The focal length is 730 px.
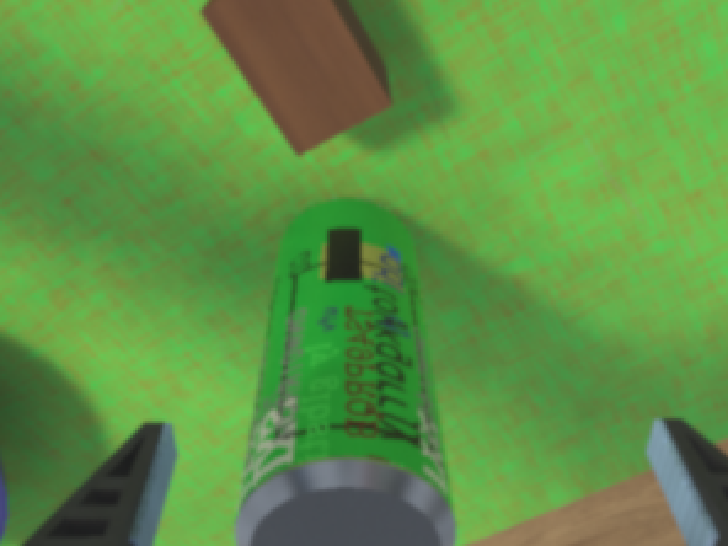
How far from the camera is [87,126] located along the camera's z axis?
0.26 metres

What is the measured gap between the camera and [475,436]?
13.55 inches

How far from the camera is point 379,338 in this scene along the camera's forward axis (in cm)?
20.3

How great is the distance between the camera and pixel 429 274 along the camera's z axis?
0.29m

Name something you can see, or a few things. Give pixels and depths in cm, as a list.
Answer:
- can [345, 419]: 17.4 cm
- block [298, 45]: 20.4 cm

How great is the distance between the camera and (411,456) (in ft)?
0.56
